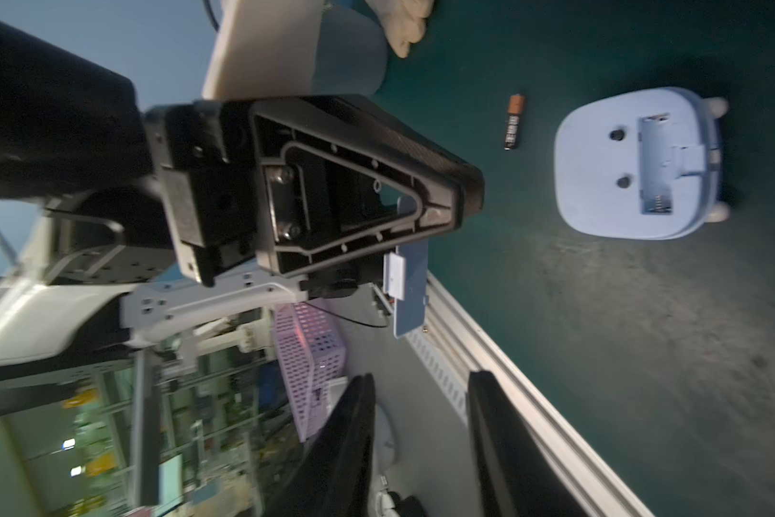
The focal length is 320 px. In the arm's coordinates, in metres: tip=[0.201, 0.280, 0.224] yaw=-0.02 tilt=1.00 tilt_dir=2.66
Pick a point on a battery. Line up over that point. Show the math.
Battery: at (516, 102)
Going straight down, the gripper lands at: (682, 279)
Error right in the picture ≈ -0.138 m
Error up in the picture ≈ 0.135 m
Picture right, in the arm's axes = (cos(yaw), sin(yaw)) = (cos(-0.02), sin(-0.02)) = (1.000, -0.020)
Picture up, in the arm's axes = (-sin(yaw), cos(yaw)) = (0.020, 1.000)
Move = error right × picture right + error up × picture up = -0.138 × (1.000, -0.020) + 0.135 × (0.020, 1.000) = (-0.135, 0.138) m
New position = tip + move = (0.201, 0.280) + (-0.135, 0.138) = (0.066, 0.418) m
Distance to move = √((-0.135)² + 0.138²) = 0.193 m
Lined up already (within 0.02 m)? 0.193 ≥ 0.02, so no
